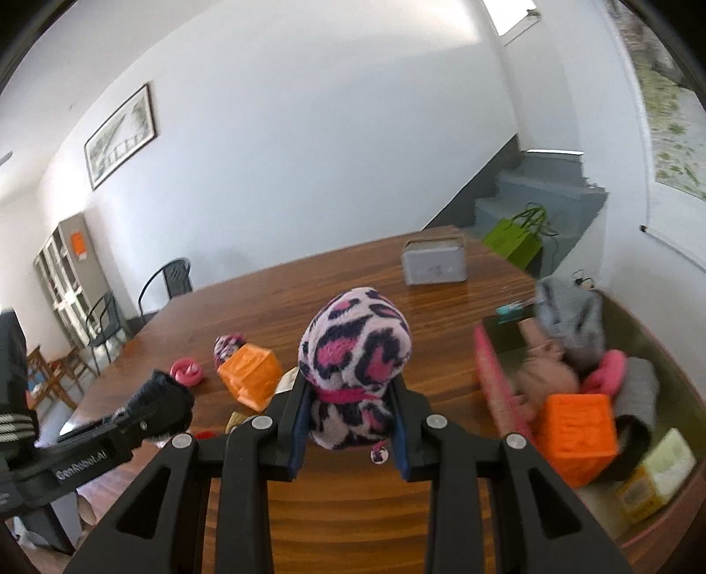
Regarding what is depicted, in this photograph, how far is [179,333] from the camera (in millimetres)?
549

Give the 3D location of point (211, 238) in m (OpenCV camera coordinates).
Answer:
(-1.121, -0.518, 2.000)

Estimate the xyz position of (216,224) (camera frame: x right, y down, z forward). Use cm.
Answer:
(-104.6, -62.1, 193.6)

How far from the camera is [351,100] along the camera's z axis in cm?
144.3

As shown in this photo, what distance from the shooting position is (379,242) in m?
0.731

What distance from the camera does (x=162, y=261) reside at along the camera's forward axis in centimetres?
212.6

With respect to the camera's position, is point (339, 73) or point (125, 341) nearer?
point (339, 73)

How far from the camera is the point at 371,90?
1.395 meters

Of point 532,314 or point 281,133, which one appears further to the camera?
point 281,133

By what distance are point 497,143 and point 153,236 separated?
9.779 ft

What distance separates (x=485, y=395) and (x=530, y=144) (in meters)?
1.987

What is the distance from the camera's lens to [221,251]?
204.7 cm

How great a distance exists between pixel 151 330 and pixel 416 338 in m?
0.710

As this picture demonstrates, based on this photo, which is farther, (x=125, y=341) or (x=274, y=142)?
(x=125, y=341)

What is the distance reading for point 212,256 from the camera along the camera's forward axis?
2071mm

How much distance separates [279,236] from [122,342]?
7.211 ft

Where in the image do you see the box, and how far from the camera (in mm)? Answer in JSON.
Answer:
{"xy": [494, 389], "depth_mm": 192}

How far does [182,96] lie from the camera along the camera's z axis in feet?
4.580
